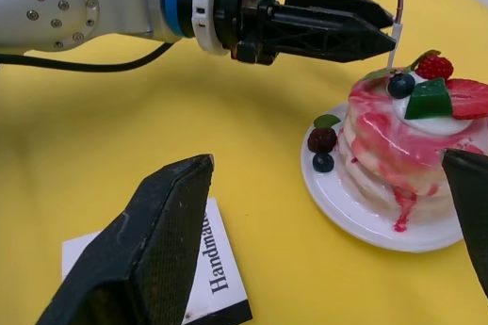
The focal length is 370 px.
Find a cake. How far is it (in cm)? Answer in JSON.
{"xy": [412, 112], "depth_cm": 19.3}
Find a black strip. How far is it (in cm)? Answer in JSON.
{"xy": [219, 321], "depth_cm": 18.3}
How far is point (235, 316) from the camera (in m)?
0.185
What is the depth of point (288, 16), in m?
0.207
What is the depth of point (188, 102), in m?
0.287
